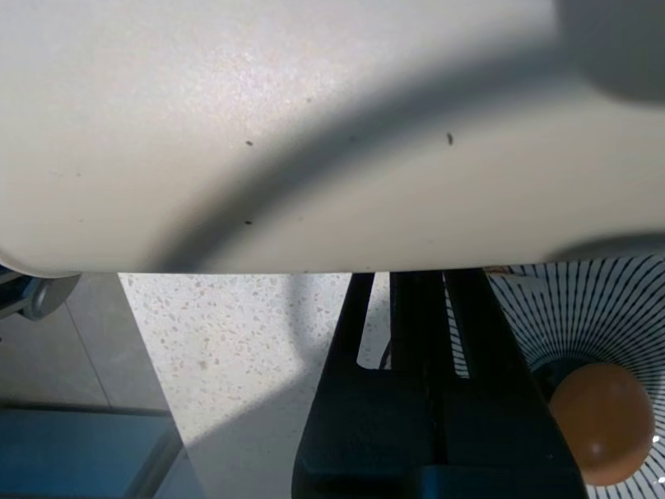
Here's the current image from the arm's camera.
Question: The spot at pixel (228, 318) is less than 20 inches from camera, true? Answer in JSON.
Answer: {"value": true}

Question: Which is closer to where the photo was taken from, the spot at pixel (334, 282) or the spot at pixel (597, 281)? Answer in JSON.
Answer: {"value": "spot at pixel (597, 281)"}

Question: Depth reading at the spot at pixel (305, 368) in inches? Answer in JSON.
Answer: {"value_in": 11.6}

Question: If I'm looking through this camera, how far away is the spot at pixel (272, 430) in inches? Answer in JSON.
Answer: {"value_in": 12.8}

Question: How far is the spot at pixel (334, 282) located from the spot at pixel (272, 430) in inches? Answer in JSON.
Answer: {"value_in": 4.7}

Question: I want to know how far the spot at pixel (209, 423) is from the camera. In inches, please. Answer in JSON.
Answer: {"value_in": 13.3}

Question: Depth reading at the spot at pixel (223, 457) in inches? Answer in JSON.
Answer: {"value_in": 13.8}

